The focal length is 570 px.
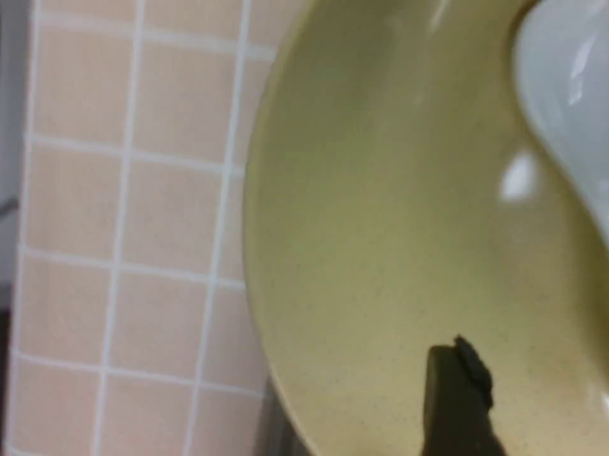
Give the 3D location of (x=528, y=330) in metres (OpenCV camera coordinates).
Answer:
(0.076, 0.035, 0.191)

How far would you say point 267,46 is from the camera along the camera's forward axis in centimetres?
22.4

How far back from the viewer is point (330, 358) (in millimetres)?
161

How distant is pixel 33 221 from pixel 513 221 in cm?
18.8

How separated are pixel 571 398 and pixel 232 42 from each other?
0.581ft

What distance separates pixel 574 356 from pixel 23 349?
0.220 meters

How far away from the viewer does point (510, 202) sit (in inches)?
7.60

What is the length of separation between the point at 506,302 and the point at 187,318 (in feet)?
0.424

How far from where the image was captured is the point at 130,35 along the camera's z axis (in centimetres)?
22.7

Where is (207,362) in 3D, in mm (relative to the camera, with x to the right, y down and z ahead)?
(-41, 57, 247)

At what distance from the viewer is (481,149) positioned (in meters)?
0.188

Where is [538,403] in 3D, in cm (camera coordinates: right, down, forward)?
(7.7, 5.8, 18.4)

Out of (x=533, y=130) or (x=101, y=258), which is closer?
(x=533, y=130)

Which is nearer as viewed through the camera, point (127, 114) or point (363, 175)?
point (363, 175)

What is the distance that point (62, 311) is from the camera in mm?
248

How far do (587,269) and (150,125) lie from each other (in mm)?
171

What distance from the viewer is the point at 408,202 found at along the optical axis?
181 mm

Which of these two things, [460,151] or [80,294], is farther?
[80,294]

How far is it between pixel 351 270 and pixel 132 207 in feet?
0.358

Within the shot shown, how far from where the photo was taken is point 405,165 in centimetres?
17.9

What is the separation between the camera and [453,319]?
18.4 centimetres
